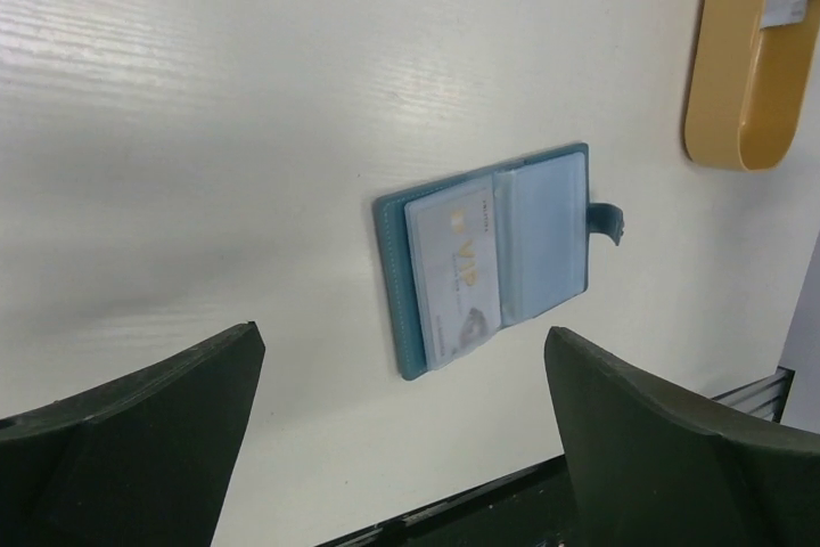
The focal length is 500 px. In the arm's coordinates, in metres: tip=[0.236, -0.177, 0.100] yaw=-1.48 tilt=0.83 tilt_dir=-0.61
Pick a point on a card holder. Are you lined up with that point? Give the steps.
Card holder: at (546, 228)
Where the gripper would land if lowered straight down: (290, 265)
Offset right in the picture: about 0.161 m
Offset up in the picture: about 0.001 m
Picture right, in the arm's axes = (cos(yaw), sin(yaw)) = (cos(-1.48), sin(-1.48)) = (0.091, -0.996)
Picture up, in the arm's axes = (-sin(yaw), cos(yaw)) = (0.996, 0.091)
Move = offset right * picture right + offset up * picture up = 0.161 * (0.091, -0.996) + 0.001 * (0.996, 0.091) = (0.016, -0.160) m
Target = tip + move = (0.236, -0.177) + (0.016, -0.160) = (0.252, -0.337) m
Distance to move = sqrt(0.016^2 + (-0.160)^2) = 0.161 m
Lined up (within 0.02 m)? 0.161 >= 0.02, so no
